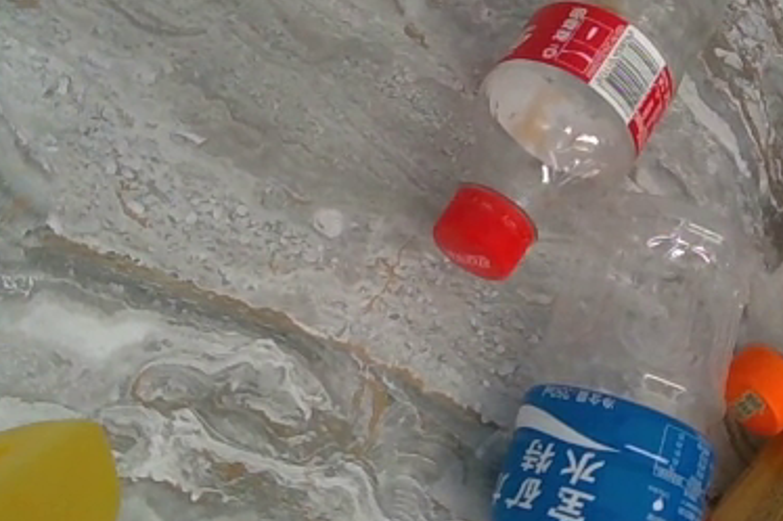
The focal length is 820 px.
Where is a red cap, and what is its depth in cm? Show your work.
Pixel: (484, 231)
Edge pixels: (446, 207), (522, 258)
Apparent span = √((522 − 446)² + (258 − 207)²) = 92 px
Physical span ≈ 3.0 cm
Depth = focal length × physical span ÷ apparent span = 820 × 3.0 ÷ 92 = 26.7 cm
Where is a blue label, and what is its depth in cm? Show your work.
Pixel: (606, 478)
Edge pixels: (509, 448), (703, 513)
Apparent span = √((703 − 509)² + (513 − 448)²) = 205 px
Physical span ≈ 6.2 cm
Depth = focal length × physical span ÷ apparent span = 820 × 6.2 ÷ 205 = 24.8 cm
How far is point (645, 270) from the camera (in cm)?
29.9
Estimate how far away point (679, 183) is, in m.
0.356
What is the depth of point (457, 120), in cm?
31.7
